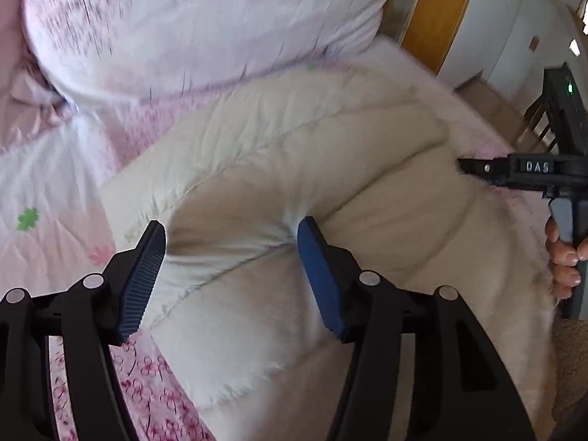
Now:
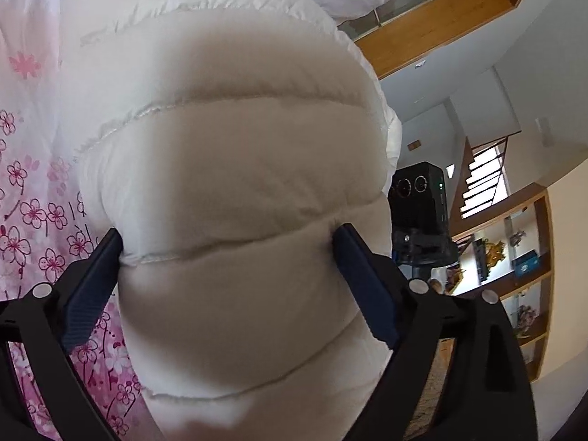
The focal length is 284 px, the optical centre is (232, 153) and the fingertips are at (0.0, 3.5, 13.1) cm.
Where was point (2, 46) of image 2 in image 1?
[79, 248]
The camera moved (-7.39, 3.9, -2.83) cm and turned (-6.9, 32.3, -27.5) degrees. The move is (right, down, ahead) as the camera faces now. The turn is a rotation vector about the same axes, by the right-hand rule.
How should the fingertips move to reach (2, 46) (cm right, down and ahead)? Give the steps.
Same point in image 1: (79, 248)
Lens distortion: large, but it has little effect on this depth
With the camera's turn undone = (79, 248) rotated by (6.9, -32.3, 27.5) degrees = (-311, 69)
Parallax in x = -311 - 2 = -313 px
Pixels from centre = -311 - 232 = -543 px
Depth = (focal length * move right - pixels from centre * move ahead) / parallax = (284 * (-7.39) - (-543) * (-2.83)) / (-313) = (-2098.76 - 1536.69) / (-313) = -3635.45 / (-313) = 11.6 cm
Right of the camera ~ -13.5 cm
Down from the camera ~ -6.3 cm
From the fingertips = (right, down, depth) - fingertips = (-13.5, -6.3, 11.6) - (0.0, 3.5, 13.1) = (-13.5, -9.8, -1.5) cm
Between the fingers? no
